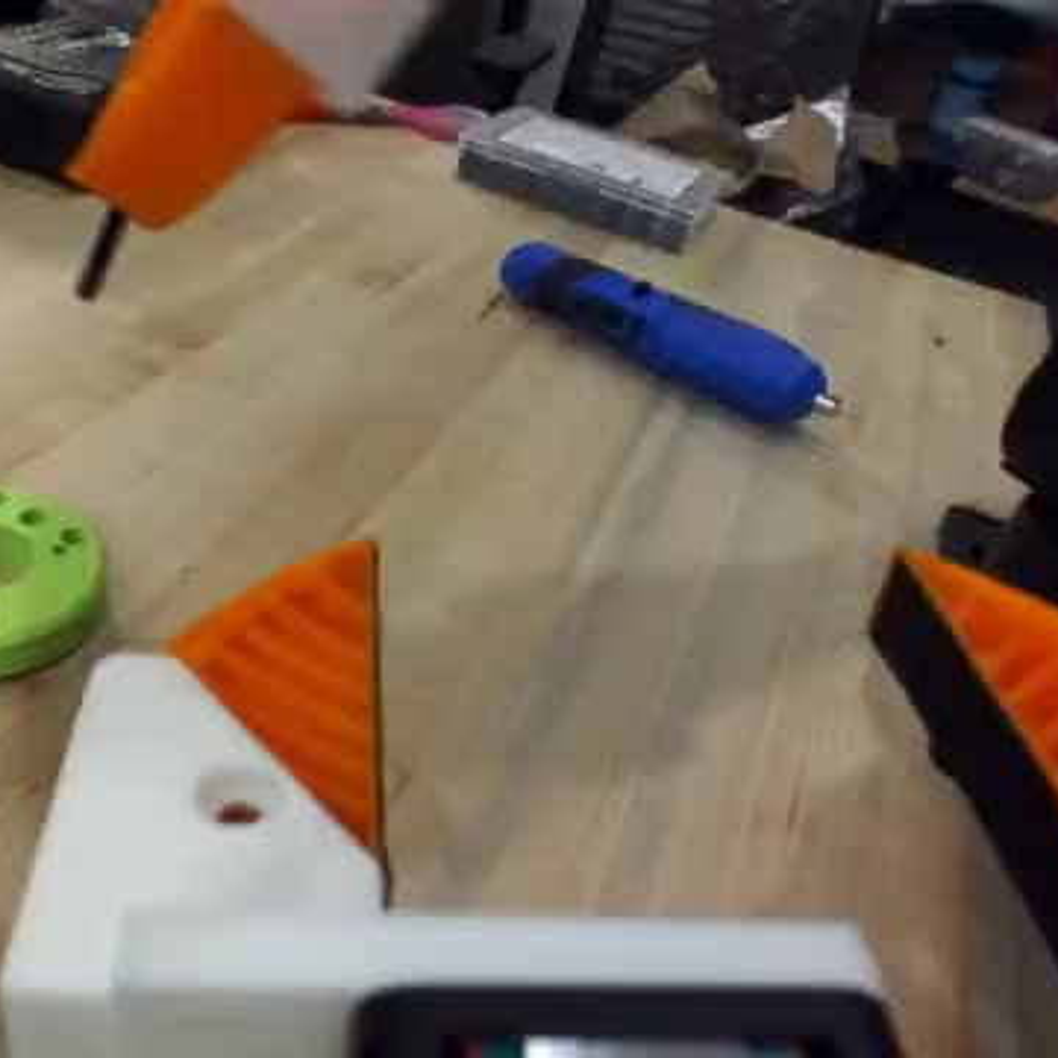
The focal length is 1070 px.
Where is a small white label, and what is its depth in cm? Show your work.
Position in the image: (548, 136)
Edge pixels: (516, 126), (689, 184)
Size in the image = √((689 − 516)² + (184 − 126)²) = 182 px
True size ≈ 14.6 cm
Distance from the camera = focal length × true size ÷ size in the image = 1070 × 14.6 ÷ 182 = 85.8 cm
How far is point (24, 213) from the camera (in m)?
0.663
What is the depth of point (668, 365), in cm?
62.0
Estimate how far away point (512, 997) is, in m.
0.117
